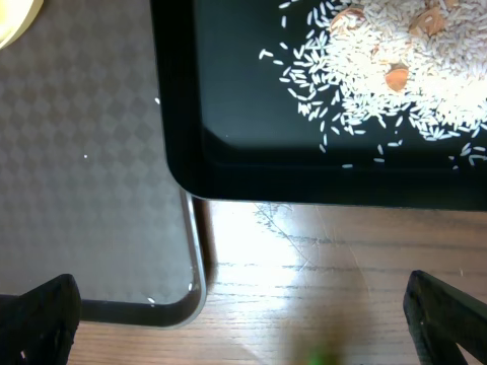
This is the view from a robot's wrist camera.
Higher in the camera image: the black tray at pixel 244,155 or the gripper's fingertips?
the black tray at pixel 244,155
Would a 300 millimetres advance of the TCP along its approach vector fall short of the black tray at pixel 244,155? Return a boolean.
false
